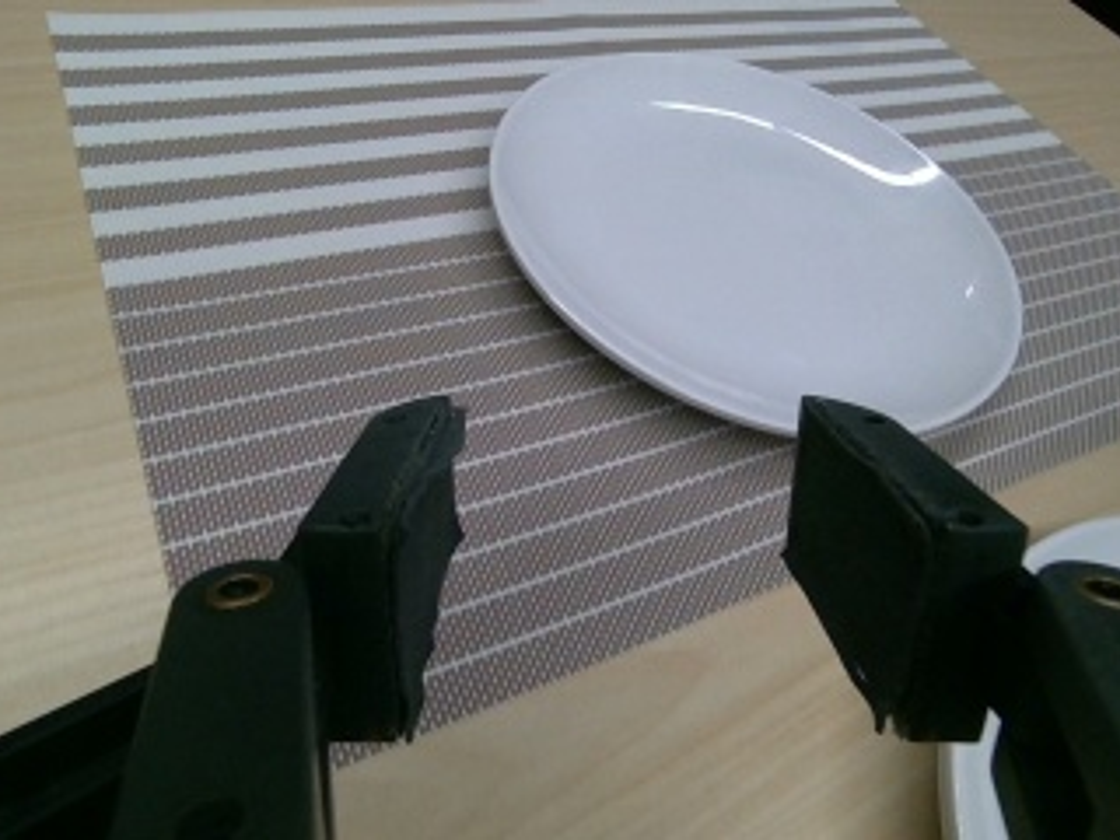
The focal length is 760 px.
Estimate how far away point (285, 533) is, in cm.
19.0
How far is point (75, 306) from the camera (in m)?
0.215
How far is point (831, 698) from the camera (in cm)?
19.5
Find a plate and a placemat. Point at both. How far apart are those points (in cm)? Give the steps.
Plate: pixel (750, 243), depth: about 29.0 cm
Placemat: pixel (320, 288), depth: about 23.7 cm
Difference across the image: about 15.0 cm
Depth difference = 29.0 - 23.7 = 5.3 cm
Total distance = sqrt(difference across the image^2 + depth difference^2) = sqrt(15.0^2 + 5.3^2) = 15.9 cm
